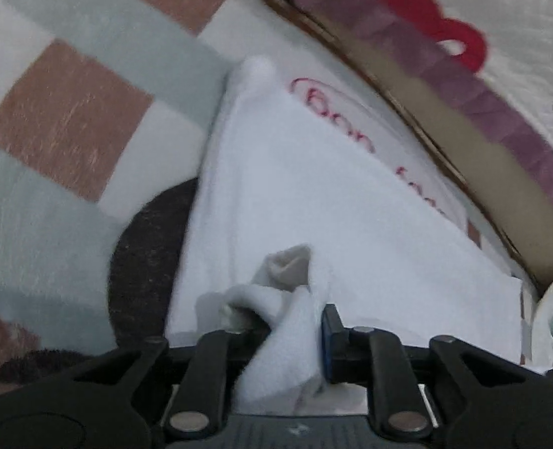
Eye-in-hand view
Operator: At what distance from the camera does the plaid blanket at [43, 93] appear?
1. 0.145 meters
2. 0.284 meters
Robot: 1.
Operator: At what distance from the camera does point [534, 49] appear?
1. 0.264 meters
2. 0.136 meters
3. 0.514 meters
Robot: 1.
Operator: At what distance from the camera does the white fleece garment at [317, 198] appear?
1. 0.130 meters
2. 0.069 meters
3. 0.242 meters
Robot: 3.
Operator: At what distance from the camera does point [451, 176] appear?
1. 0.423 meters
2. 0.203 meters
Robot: 1.
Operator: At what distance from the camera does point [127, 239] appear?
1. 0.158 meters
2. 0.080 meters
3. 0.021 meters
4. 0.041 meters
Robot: 1.
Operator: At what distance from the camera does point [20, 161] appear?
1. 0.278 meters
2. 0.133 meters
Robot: 2.
